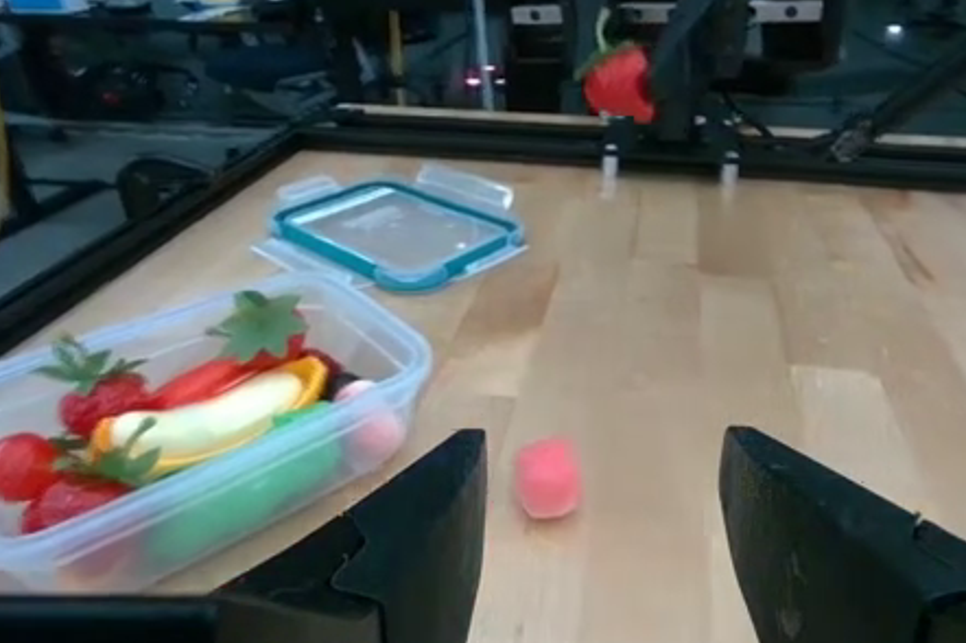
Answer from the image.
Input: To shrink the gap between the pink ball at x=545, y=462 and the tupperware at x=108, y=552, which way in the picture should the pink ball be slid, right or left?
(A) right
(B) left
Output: (B)
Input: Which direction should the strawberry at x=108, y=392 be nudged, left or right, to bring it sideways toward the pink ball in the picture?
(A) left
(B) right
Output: (B)
